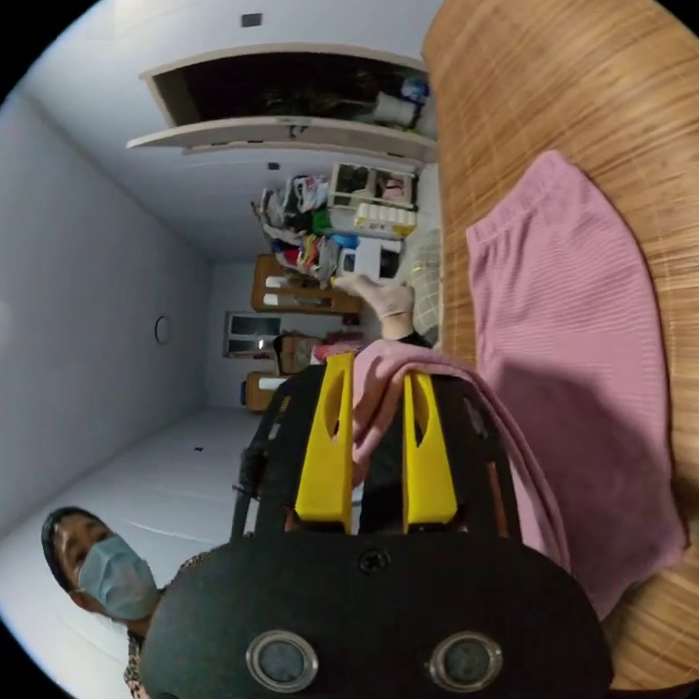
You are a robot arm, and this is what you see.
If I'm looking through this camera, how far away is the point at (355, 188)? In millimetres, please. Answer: 2035 mm
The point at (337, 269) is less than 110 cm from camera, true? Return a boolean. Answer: false
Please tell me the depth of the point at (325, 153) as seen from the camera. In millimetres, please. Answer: 1863 mm
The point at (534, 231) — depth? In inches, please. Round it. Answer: 8 in
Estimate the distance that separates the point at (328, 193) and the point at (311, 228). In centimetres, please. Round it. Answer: 45 cm
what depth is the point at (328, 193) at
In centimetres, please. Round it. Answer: 209 cm
